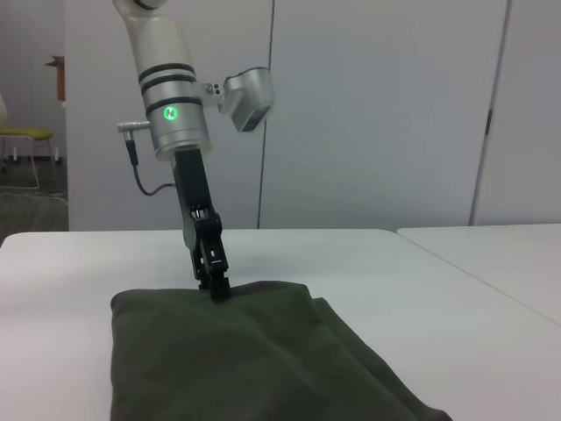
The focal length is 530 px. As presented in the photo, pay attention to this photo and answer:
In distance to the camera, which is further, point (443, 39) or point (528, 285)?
point (443, 39)

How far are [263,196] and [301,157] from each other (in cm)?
10.4

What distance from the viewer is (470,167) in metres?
0.971

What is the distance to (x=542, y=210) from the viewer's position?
1029 mm

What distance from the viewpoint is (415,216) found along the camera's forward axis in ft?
3.283

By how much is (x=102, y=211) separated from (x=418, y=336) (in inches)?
28.85

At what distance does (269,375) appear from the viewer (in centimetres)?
36.7

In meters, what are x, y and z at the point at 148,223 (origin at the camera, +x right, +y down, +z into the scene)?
(-0.270, 0.021, 1.053)

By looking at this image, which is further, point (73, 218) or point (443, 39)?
point (73, 218)

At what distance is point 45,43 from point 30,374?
4.522 metres

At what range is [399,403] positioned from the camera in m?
0.363

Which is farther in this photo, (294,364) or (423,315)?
(423,315)

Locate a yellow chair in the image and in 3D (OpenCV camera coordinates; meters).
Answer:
[33, 134], at (-1.743, -0.541, 3.717)

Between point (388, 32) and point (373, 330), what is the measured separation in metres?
0.585

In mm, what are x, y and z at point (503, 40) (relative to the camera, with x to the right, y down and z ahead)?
(370, -292, 911)

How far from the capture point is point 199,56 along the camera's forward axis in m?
0.960

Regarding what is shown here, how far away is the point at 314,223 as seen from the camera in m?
1.018

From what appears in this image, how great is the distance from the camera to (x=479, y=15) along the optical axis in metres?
0.897
